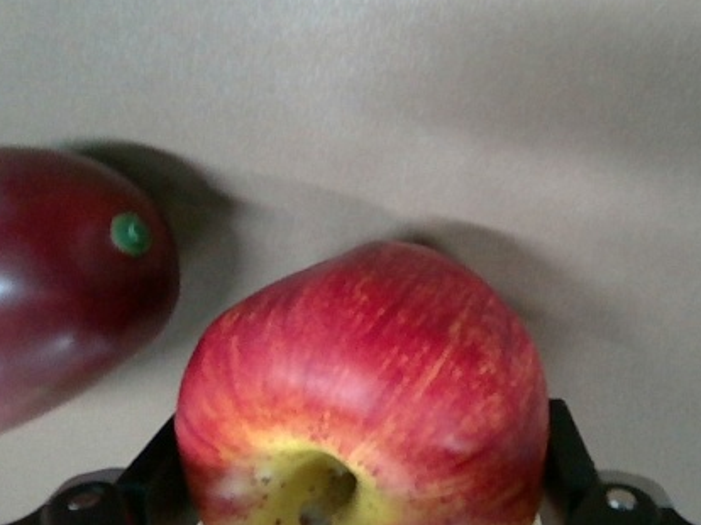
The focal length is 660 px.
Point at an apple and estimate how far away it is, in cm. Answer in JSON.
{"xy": [363, 408], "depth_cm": 10.7}
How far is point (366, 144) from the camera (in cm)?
16.2
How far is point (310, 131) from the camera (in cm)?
16.5
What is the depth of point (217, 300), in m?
0.182
